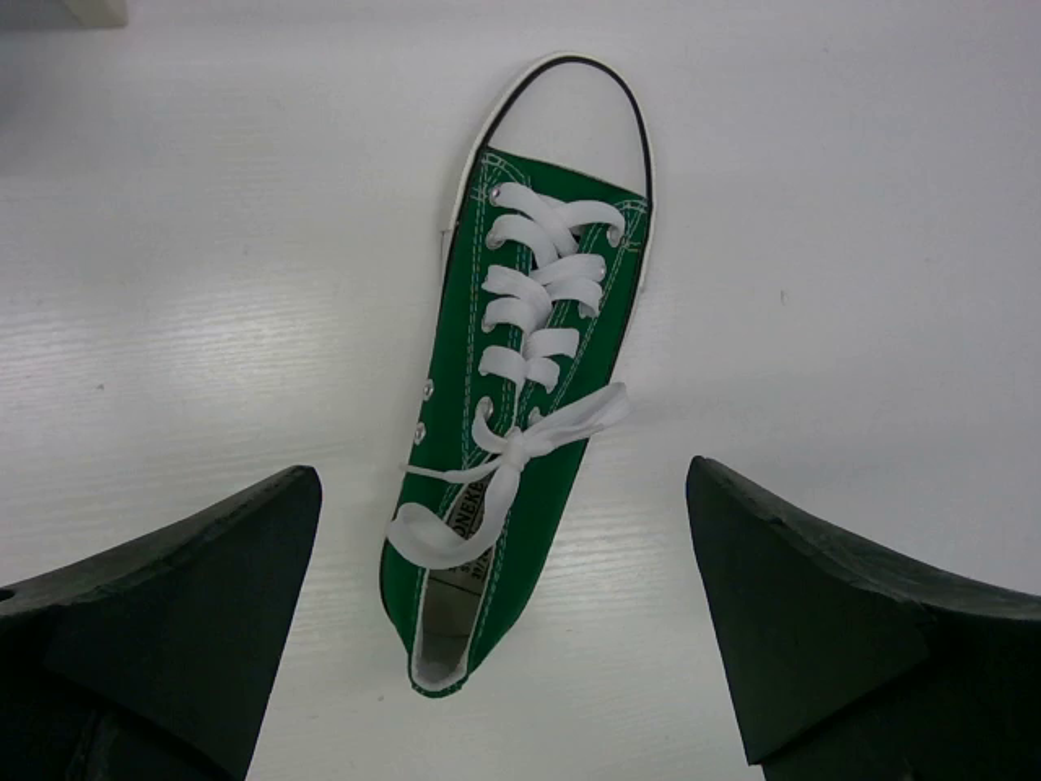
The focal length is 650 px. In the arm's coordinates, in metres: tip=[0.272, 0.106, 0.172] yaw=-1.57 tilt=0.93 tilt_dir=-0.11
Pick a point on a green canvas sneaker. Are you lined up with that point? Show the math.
Green canvas sneaker: at (550, 220)
Where the gripper would land if lowered straight down: (481, 464)
Gap right in the image ~ 0.029 m
Gap up in the image ~ 0.091 m
Image right, in the arm's axes = (cos(yaw), sin(yaw)) = (cos(-1.57), sin(-1.57)) = (0.001, -1.000)
Image up, in the arm's axes = (-sin(yaw), cos(yaw)) = (1.000, 0.001)
Move = gap right * image right + gap up * image up = 0.029 * (0.001, -1.000) + 0.091 * (1.000, 0.001) = (0.091, -0.029) m
Target = tip + move = (0.272, 0.106) + (0.091, -0.029) = (0.363, 0.077) m
Length of the move = sqrt(0.091**2 + (-0.029)**2) = 0.096 m
Lined up (within 0.02 m)? 0.096 >= 0.02, so no
